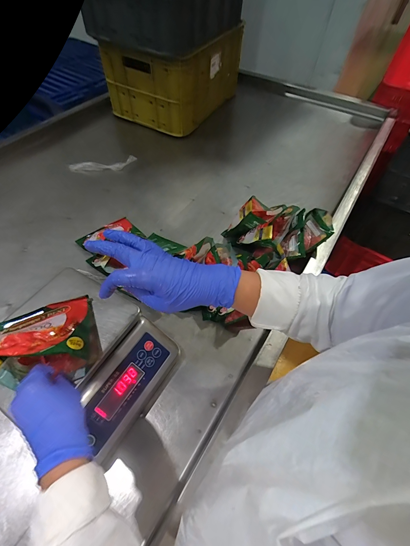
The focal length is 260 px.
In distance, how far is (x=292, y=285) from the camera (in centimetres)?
32.7

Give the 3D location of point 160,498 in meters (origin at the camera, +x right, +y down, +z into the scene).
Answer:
(-0.064, 0.329, 0.383)

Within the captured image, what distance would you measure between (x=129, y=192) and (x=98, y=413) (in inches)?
24.59

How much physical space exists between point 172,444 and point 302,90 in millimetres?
1434

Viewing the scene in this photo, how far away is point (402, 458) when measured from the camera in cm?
11.9

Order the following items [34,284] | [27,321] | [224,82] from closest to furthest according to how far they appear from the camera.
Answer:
[27,321], [34,284], [224,82]

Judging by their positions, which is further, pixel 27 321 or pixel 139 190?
pixel 139 190

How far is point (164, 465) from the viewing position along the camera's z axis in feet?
1.329

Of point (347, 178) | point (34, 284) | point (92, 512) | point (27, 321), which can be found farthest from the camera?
point (347, 178)

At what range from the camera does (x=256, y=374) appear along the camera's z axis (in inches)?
17.55

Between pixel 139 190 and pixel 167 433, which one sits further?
pixel 139 190

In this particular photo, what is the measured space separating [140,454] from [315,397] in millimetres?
353

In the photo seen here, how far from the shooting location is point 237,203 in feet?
2.558

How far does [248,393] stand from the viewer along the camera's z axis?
42.9cm

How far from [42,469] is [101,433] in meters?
0.143

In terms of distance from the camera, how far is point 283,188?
33.21 inches

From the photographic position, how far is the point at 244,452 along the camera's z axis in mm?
168

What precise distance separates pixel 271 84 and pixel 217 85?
0.341m

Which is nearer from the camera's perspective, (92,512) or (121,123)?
(92,512)

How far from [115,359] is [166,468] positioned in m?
0.184

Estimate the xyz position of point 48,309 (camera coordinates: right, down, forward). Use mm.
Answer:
(-261, 61, 437)

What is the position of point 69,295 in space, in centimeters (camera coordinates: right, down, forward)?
(-24.5, 4.1, 47.5)

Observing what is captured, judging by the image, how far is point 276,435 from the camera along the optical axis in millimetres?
167
